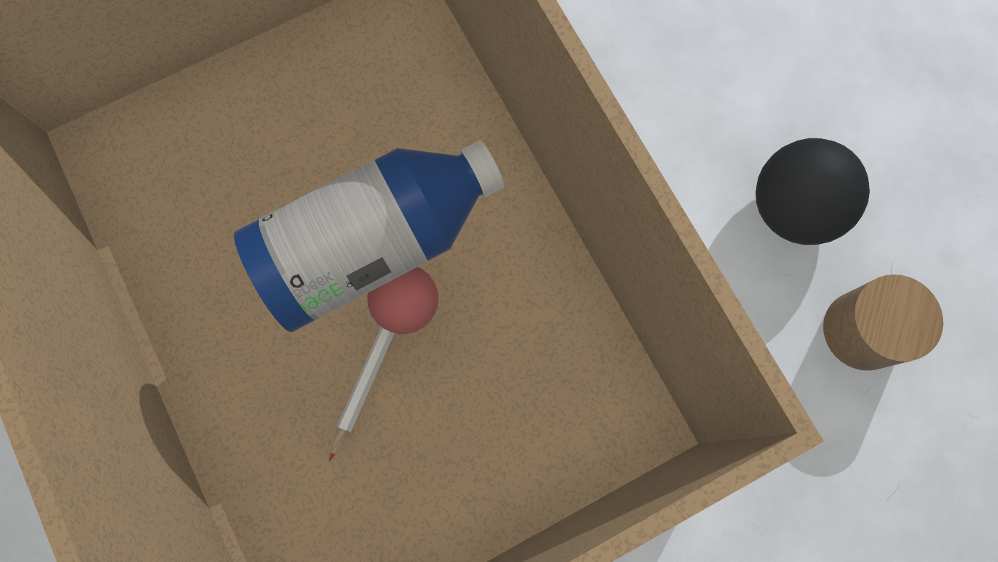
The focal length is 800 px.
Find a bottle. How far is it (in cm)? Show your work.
Location: (362, 230)
Edges: (254, 286), (494, 161)
Apparent size = √((494 - 254)² + (286 - 161)²) = 271 px
Actual size ≈ 14.6 cm
Distance from the camera = focal length × actual size / apparent size = 800 × 14.6 / 271 = 43.1 cm
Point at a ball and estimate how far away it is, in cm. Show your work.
Location: (405, 302)
Edges: (375, 320), (436, 288)
Apparent size = √((436 - 375)² + (320 - 288)²) = 69 px
Actual size ≈ 4.1 cm
Distance from the camera = focal length × actual size / apparent size = 800 × 4.1 / 69 = 47.5 cm
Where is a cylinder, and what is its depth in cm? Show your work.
Location: (883, 323)
Edges: (872, 280), (893, 364)
Apparent size = √((893 - 872)² + (364 - 280)²) = 87 px
Actual size ≈ 5.1 cm
Distance from the camera = focal length × actual size / apparent size = 800 × 5.1 / 87 = 46.9 cm
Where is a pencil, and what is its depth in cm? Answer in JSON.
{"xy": [361, 388], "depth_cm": 49.7}
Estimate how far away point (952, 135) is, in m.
0.549
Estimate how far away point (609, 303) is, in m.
0.519
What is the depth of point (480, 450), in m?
0.498
